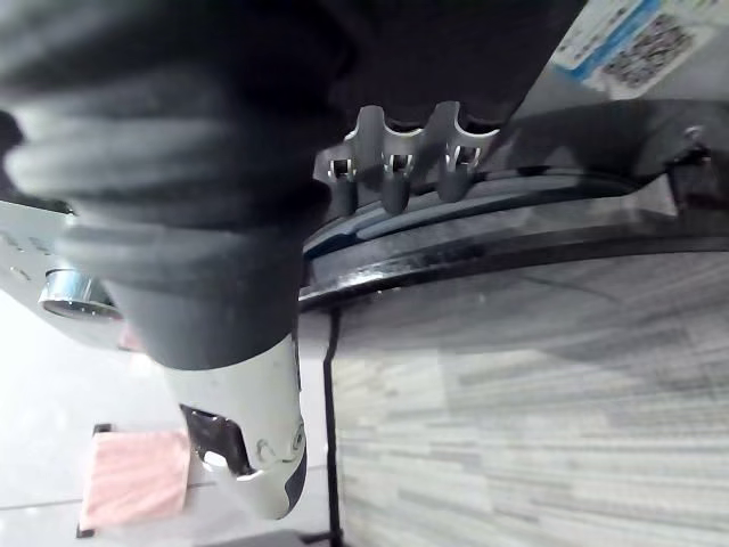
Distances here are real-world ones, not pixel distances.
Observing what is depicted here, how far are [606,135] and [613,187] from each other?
2.8 cm

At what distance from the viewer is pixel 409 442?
1.158 m

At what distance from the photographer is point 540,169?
16.1 centimetres

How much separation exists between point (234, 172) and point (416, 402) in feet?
3.873

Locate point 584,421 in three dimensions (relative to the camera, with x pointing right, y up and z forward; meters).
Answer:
(0.432, -0.256, 0.650)

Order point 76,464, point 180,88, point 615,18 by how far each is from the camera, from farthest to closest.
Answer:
point 76,464 > point 615,18 > point 180,88

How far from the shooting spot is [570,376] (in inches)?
26.85

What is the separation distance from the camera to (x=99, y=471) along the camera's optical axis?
1153 mm

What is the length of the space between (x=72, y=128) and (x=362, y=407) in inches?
60.51

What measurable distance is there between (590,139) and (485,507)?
0.955m

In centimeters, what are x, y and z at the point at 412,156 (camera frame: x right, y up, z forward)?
(2.1, 4.7, 12.6)

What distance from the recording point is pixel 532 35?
0.062 m

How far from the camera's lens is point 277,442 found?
0.260 feet

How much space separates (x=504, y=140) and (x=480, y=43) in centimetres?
9.4

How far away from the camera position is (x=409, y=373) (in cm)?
118.3

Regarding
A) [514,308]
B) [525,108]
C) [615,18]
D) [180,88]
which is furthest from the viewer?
[514,308]

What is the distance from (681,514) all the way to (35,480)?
153.5 cm

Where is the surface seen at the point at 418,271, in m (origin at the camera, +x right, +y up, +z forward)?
(0.030, 0.007, 0.163)

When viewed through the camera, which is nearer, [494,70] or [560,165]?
[494,70]

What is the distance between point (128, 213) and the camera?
0.050m

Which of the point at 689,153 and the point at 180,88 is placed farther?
the point at 689,153

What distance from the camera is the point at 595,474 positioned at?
62.7cm

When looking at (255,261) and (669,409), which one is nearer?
(255,261)
